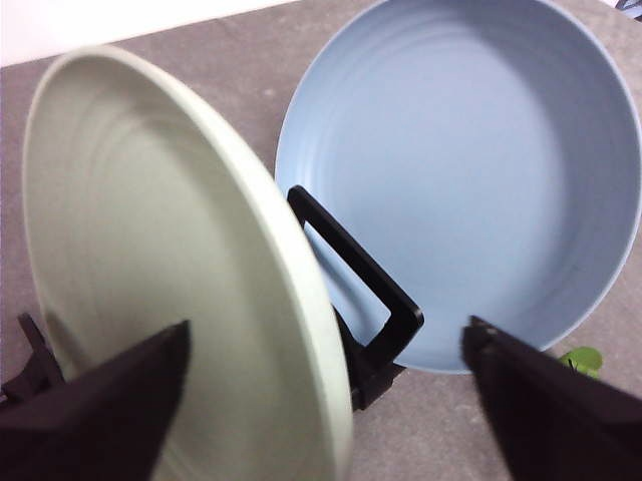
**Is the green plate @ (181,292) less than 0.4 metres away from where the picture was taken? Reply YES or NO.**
YES

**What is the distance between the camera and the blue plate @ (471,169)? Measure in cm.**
around 25.5 centimetres

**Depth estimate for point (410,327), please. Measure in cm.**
around 23.7 centimetres

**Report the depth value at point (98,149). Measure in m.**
around 0.179 metres

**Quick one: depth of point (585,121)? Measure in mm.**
around 213 millimetres

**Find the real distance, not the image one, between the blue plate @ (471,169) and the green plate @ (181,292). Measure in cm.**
around 17.1 centimetres

